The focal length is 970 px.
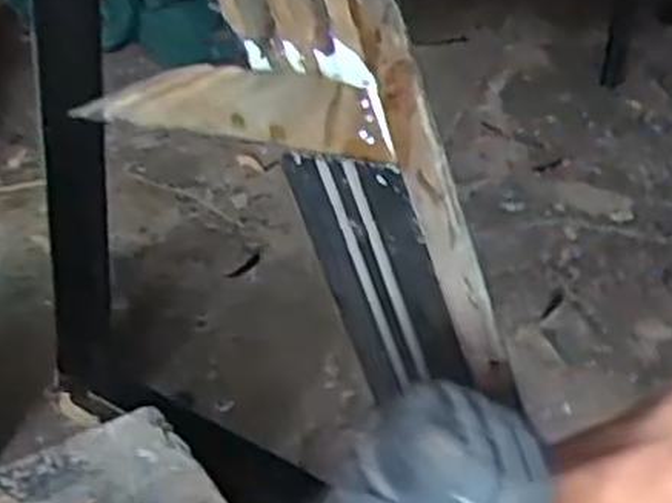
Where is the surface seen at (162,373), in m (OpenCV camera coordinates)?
(-0.229, 0.160, 1.275)

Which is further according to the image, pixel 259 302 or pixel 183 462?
pixel 259 302

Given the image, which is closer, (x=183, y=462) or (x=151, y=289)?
(x=183, y=462)

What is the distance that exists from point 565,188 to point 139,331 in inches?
30.50

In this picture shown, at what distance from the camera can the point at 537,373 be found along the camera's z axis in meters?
1.30

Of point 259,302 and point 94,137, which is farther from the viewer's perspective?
point 259,302

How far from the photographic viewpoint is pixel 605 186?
1.67 metres

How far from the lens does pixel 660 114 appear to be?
6.395 feet

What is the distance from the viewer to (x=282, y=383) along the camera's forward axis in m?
1.30

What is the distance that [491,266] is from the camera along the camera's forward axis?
4.895 ft

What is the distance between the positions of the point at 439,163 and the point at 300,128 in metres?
0.06

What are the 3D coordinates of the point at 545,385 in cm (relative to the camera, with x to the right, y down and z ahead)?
(27.3, 17.5, 127.9)

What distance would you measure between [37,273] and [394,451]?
130.2cm

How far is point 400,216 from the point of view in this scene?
338 mm

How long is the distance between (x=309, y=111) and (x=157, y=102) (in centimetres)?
4.5

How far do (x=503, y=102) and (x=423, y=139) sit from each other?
1655 mm

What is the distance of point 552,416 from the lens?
1255 millimetres

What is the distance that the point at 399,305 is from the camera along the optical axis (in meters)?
0.37

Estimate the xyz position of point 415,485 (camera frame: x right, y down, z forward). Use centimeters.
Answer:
(1.9, 5.6, 23.4)

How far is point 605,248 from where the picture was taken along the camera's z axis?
152.4cm

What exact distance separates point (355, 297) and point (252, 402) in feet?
3.00

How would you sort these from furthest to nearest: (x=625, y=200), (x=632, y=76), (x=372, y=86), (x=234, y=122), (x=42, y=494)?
(x=632, y=76) → (x=625, y=200) → (x=42, y=494) → (x=372, y=86) → (x=234, y=122)

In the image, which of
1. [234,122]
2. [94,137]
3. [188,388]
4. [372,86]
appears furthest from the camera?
[188,388]
